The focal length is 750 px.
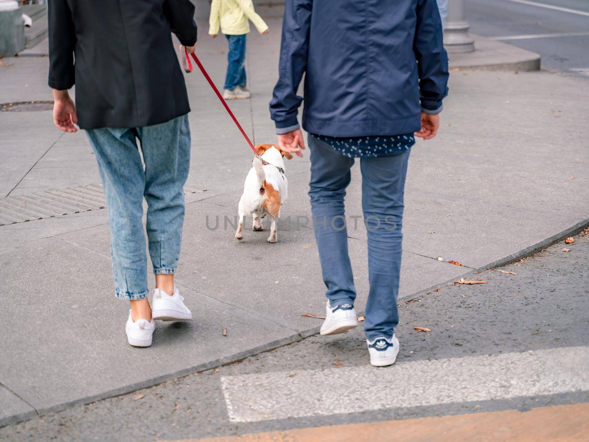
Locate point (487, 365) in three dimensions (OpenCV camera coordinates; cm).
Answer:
(88, 66, 340)

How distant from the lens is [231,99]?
10248 millimetres

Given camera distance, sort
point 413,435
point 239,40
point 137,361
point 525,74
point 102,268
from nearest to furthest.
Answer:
1. point 413,435
2. point 137,361
3. point 102,268
4. point 239,40
5. point 525,74

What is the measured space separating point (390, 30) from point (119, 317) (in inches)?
79.1

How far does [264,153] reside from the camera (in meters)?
5.17

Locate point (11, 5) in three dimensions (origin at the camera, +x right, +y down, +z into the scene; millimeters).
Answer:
(-5413, -4121, 14374)

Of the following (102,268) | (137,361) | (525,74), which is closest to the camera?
(137,361)

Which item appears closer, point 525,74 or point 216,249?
point 216,249

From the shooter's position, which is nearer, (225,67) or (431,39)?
(431,39)

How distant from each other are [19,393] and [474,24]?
19552 mm

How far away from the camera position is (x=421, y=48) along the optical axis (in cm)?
313

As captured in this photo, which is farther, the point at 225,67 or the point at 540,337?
the point at 225,67

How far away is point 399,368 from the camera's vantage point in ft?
11.2

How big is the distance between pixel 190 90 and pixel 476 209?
21.2 feet

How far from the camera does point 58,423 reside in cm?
298

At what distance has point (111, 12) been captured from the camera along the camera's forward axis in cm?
319

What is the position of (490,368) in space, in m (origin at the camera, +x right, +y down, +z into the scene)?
(0.88, 0.67, 3.37)

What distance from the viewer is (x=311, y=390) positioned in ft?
10.6

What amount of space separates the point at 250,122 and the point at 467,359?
5736 mm

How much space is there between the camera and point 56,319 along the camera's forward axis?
385cm

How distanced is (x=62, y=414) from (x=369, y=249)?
1479 millimetres

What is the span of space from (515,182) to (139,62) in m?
4.03

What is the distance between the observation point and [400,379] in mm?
3304
